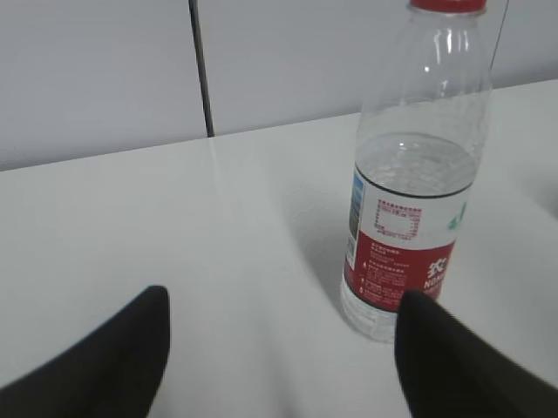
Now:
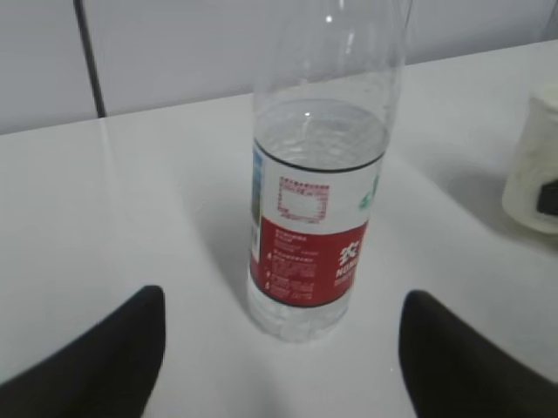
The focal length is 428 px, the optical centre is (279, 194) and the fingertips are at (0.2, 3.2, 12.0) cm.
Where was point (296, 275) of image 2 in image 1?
[388, 283]
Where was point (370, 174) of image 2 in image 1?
[459, 200]
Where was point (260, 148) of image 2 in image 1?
[361, 174]
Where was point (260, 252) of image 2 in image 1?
[356, 261]
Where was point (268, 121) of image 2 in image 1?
[367, 150]
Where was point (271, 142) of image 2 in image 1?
[369, 168]
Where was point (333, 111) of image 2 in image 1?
[426, 145]
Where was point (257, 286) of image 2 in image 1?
[351, 290]
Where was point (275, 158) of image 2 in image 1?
[375, 184]
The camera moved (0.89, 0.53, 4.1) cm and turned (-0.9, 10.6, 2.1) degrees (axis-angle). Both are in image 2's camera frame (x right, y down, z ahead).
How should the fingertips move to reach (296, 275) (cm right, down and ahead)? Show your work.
In image 1: (388, 283)
Lens distortion: small
Corrected for the turn = (388, 283) rotated by (0.9, -10.6, -2.1) degrees = (309, 271)
Shift in x = 309 - 296 = 13 px
Pixels from centre = 309 - 279 = 30 px
Depth = (focal length * move right - pixels from centre * move ahead) / shift = (428 * 0.89 - 30 * 4.1) / 13 = (380.92 - 123) / 13 = 257.92 / 13 = 19.8 cm
Right of the camera = (x - centre x) * depth / focal length = (296 - 279) * 19.8 / 428 = 0.8 cm
Down from the camera = (y - centre y) * depth / focal length = (275 - 194) * 19.8 / 428 = 3.7 cm
From the fingertips = (right, down, depth) - fingertips = (0.8, 3.7, 19.8) - (0.2, 3.2, 12.0) = (0.6, 0.5, 7.8) cm
Between the fingers? no
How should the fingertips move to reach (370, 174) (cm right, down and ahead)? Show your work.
In image 1: (459, 200)
Lens distortion: small
Corrected for the turn = (459, 200) rotated by (0.9, -10.6, -2.1) degrees = (372, 188)
Shift in y = 188 - 174 = 14 px
Pixels from centre = 188 - 194 = -6 px
Depth = (focal length * move down - pixels from centre * move ahead) / shift = (428 * 0.53 - (-6) * 4.1) / 14 = (226.84 - (-24.6)) / 14 = 251.44 / 14 = 18.0 cm
Right of the camera = (x - centre x) * depth / focal length = (370 - 279) * 18.0 / 428 = 3.8 cm
Down from the camera = (y - centre y) * depth / focal length = (174 - 194) * 18.0 / 428 = -0.8 cm
From the fingertips = (right, down, depth) - fingertips = (3.8, -0.8, 18.0) - (0.2, 3.2, 12.0) = (3.6, -4.0, 6.0) cm
Between the fingers? no
